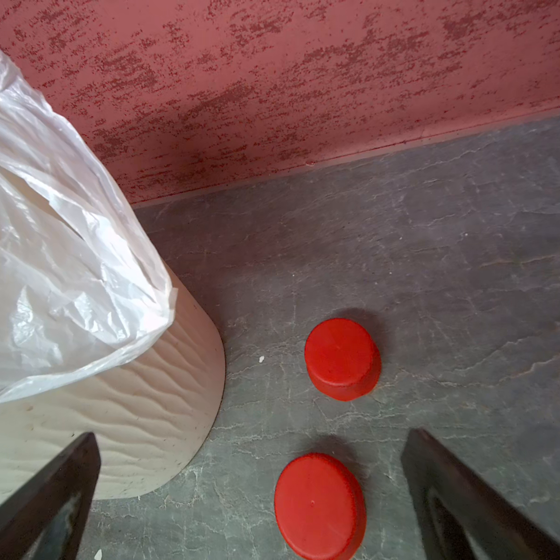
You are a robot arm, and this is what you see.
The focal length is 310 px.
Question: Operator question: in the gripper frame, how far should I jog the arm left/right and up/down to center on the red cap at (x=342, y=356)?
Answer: right: 8.5 cm / down: 10.5 cm

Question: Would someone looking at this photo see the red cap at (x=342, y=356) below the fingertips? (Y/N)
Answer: N

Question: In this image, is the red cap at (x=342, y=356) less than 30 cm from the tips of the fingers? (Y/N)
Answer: Y

